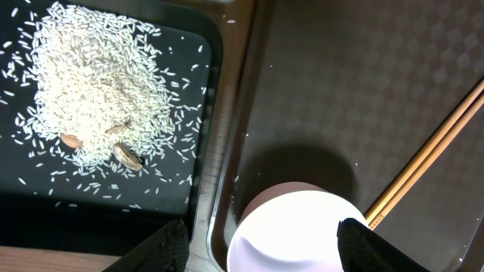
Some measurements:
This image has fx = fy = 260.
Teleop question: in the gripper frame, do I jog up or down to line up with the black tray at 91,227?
Go down.
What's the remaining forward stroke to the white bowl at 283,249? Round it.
Approximately 11 cm.
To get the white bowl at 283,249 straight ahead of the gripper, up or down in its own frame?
The gripper should go down.
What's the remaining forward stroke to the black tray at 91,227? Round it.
Approximately 9 cm.
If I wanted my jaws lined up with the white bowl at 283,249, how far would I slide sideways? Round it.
Should be 2 cm right.
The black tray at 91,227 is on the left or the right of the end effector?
Left, as far as I can tell.
